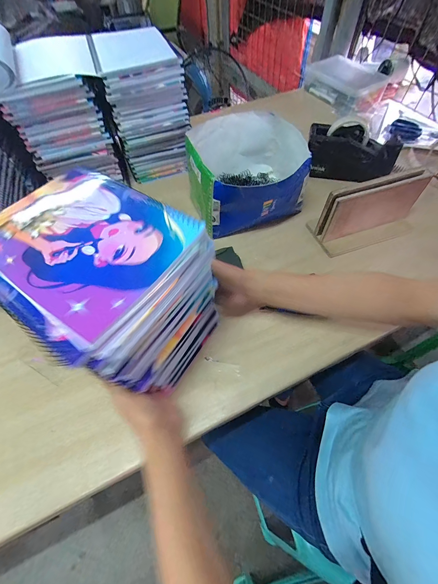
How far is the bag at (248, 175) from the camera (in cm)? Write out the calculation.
Edges: (243, 112), (243, 231)
Physical size ≈ 25.0 cm
Size in the image = 231 - 112 = 119 px
Focal length ≈ 250 px
Distance = focal length × physical size / size in the image = 250 × 25.0 / 119 = 52.5 cm
